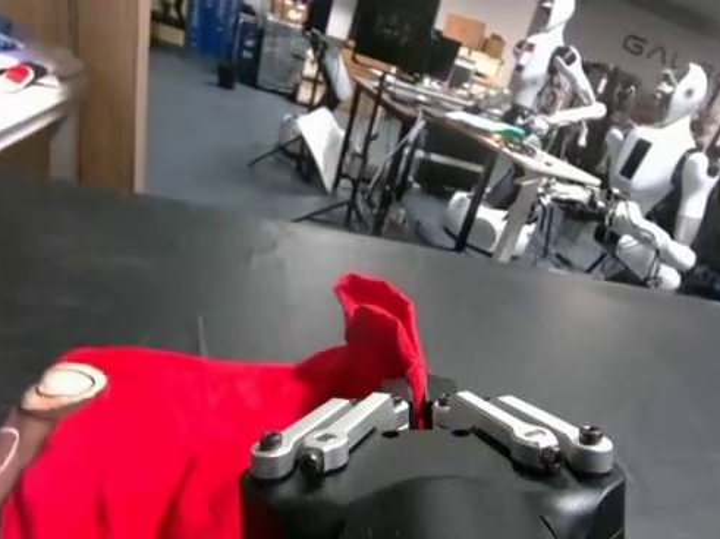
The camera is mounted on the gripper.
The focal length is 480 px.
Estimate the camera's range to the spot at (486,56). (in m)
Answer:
6.52
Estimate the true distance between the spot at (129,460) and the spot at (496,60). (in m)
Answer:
7.35
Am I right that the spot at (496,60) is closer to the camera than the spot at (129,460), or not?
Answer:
no
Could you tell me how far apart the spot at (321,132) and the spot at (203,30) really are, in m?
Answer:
4.39
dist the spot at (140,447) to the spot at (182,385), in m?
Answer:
0.05
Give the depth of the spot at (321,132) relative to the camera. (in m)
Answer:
3.27
